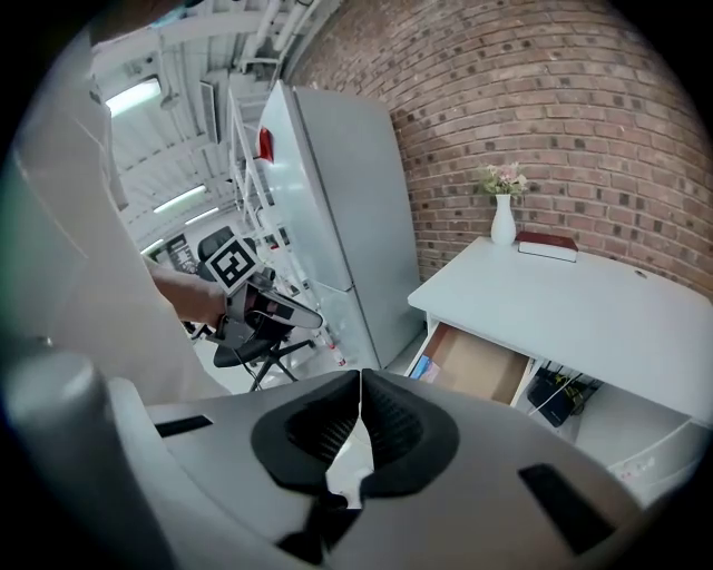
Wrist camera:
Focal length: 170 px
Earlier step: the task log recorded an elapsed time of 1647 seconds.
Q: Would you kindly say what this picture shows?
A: It shows a gripper's view of a room with a white desk, a tall refrigerator and a brick wall.
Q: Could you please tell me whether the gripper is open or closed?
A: The gripper looks closed, with its tips together.
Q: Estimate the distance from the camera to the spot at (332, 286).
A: ~0.851 m
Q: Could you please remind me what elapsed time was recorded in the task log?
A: 1647 seconds.
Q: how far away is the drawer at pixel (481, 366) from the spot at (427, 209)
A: ~0.850 m
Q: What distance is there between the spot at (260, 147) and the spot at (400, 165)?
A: ~0.734 m
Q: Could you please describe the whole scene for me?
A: A white desk stands against a brick wall, with a white vase of flowers and a dark red book on top and an open drawer below. To its left is a tall, light-coloured refrigerator, and further left a person's arm is visible near a handheld device with a black-and-white square marker. The dark jaws of a gripper are in the foreground, and an office chair and ceiling lights can be seen in the background.
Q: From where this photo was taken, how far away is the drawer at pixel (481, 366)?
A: ~0.432 m
